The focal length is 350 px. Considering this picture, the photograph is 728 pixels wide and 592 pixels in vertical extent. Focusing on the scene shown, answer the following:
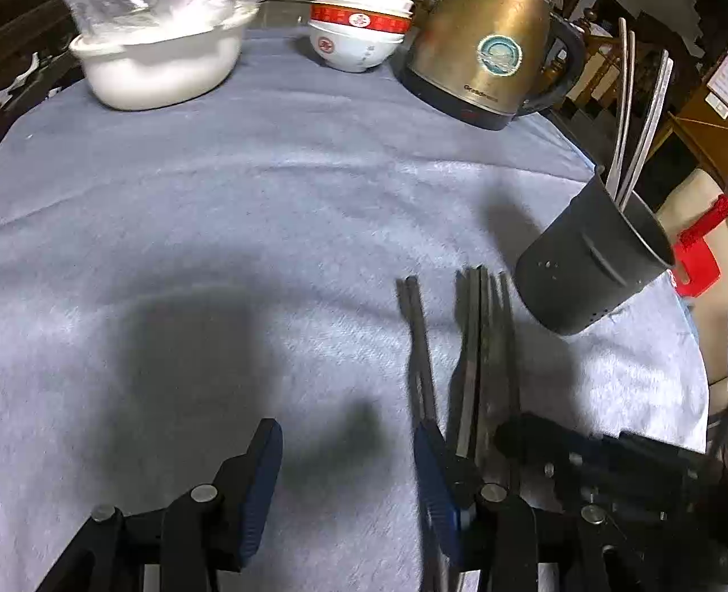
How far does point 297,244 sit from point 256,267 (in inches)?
1.15

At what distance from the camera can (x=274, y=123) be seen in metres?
0.26

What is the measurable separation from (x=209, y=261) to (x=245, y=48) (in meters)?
0.37

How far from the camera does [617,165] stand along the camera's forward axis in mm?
176

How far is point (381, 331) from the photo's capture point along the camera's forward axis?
182 mm

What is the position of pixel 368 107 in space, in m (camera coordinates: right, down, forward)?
(0.007, -0.193, 0.317)

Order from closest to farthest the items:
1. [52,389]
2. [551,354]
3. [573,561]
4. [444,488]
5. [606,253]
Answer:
[573,561] → [444,488] → [52,389] → [606,253] → [551,354]

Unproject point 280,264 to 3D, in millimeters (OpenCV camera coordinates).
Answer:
(-46, -18, 188)

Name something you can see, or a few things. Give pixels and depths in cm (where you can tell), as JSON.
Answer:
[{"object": "chopsticks", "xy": [476, 346], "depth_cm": 18.6}, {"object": "cup", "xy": [589, 273], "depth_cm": 17.9}, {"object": "brass kettle", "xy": [488, 46]}]

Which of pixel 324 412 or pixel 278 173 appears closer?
pixel 324 412

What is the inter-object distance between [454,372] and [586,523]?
0.405 ft

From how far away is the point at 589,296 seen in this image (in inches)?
7.39

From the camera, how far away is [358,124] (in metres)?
0.29

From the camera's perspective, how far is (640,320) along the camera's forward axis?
0.28 metres

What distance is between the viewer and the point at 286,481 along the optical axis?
5.16 inches

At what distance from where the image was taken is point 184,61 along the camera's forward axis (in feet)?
0.70

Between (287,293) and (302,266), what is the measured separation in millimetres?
21

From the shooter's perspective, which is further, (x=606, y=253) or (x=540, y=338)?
(x=540, y=338)
